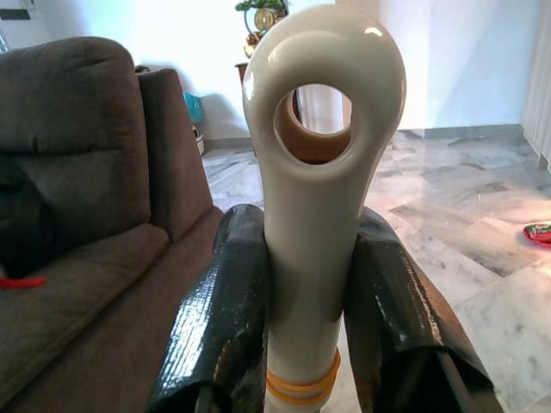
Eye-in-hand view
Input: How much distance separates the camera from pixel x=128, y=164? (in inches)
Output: 31.7 inches.
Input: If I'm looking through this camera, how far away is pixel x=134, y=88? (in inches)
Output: 31.9 inches.
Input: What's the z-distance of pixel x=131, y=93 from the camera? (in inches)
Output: 31.5 inches.
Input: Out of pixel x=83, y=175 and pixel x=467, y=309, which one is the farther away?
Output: Pixel x=467, y=309.
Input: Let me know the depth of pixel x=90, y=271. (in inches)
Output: 29.1 inches.
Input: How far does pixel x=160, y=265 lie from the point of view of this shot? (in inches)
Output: 33.0 inches.
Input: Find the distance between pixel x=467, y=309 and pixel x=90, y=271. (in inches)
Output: 44.1 inches.
